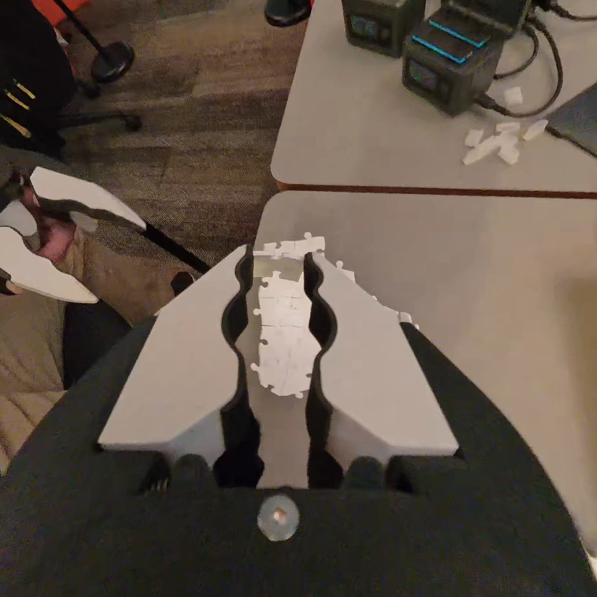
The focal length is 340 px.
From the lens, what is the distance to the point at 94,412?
0.219 ft

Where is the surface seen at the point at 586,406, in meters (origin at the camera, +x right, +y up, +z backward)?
(0.187, -0.069, -0.237)

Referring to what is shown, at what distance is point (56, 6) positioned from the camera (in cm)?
172.8

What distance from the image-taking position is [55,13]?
1.733 metres

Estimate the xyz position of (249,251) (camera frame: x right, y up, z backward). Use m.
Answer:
(-0.019, 0.019, -0.129)

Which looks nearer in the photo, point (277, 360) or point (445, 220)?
point (277, 360)

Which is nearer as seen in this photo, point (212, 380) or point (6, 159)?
point (212, 380)

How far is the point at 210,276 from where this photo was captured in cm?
11.0

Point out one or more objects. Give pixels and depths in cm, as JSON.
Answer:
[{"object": "half-built puzzle ball", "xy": [284, 340], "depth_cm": 27.1}]

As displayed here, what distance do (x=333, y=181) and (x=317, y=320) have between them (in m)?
0.269

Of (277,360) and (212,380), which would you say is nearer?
(212,380)

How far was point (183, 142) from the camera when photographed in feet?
4.350

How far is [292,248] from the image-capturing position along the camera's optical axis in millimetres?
268

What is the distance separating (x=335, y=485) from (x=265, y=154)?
117.1cm

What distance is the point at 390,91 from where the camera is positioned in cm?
35.2

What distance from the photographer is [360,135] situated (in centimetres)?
34.7

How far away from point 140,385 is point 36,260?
229 millimetres

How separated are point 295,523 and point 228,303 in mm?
61
